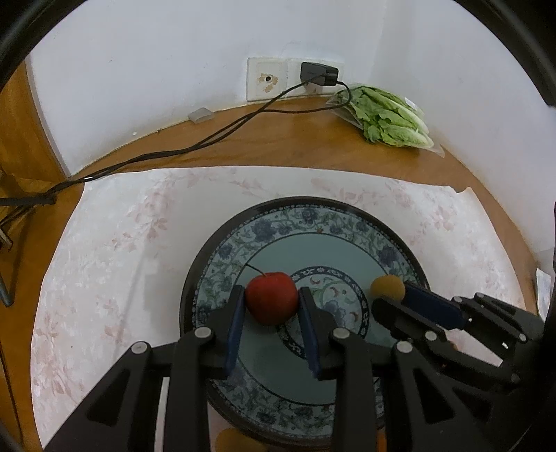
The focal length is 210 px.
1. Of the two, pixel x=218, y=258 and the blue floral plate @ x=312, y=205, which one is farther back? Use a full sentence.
Of pixel x=218, y=258 and the blue floral plate @ x=312, y=205, the one farther from the camera is the blue floral plate @ x=312, y=205.
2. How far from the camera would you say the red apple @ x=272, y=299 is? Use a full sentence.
The depth of the red apple @ x=272, y=299 is 11 cm.
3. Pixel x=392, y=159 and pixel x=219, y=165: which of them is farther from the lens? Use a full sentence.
From the camera's viewpoint, the farther of pixel x=392, y=159 and pixel x=219, y=165 is pixel x=392, y=159.
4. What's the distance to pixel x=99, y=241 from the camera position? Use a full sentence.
The range from the camera to pixel x=99, y=241 is 15 cm.
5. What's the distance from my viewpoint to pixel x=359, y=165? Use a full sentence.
The z-distance from the camera to pixel x=359, y=165 is 25 cm.
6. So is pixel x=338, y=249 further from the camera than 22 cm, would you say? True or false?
false
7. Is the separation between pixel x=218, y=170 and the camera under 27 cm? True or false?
true
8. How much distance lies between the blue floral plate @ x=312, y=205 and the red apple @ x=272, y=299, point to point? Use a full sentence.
The blue floral plate @ x=312, y=205 and the red apple @ x=272, y=299 are 9 cm apart.
